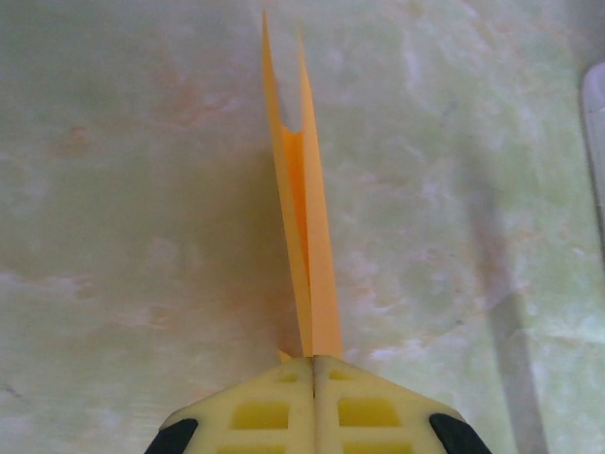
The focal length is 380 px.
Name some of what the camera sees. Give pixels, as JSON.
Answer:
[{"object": "paper", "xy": [303, 218]}]

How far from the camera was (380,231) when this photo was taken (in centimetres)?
21.2

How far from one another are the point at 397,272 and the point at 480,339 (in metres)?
0.079

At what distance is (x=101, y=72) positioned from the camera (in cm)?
15.7

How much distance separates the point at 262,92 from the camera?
189 mm

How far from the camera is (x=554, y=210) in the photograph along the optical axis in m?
0.288

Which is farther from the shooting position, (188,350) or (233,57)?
(233,57)

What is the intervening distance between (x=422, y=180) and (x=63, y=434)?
0.700 ft

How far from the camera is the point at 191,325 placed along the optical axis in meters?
0.163

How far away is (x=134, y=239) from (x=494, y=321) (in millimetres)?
224

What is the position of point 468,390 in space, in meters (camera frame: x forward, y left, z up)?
(0.230, -0.103, -0.101)

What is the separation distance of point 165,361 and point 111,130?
0.099 meters

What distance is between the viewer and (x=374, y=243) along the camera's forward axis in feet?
0.688

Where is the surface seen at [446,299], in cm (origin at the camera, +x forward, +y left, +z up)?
(22.9, -8.8, -4.4)

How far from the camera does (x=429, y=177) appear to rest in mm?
233

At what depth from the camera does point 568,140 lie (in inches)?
12.08

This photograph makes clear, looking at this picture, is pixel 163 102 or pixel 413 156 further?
pixel 413 156

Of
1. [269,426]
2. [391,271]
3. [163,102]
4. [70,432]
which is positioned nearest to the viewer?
[269,426]
